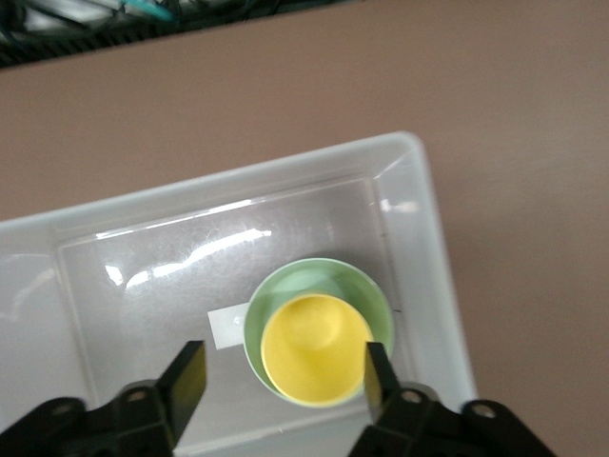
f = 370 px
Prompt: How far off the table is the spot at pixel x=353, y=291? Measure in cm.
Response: around 3.7 centimeters

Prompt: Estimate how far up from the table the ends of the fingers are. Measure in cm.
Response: around 17.0 centimeters

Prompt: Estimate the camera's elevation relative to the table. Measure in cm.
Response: around 33.4 centimeters

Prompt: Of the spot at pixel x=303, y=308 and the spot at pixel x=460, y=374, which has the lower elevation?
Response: the spot at pixel x=303, y=308

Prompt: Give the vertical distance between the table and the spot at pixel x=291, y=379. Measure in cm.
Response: around 7.5 centimeters

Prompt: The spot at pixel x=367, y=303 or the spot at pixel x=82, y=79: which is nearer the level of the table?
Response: the spot at pixel x=82, y=79

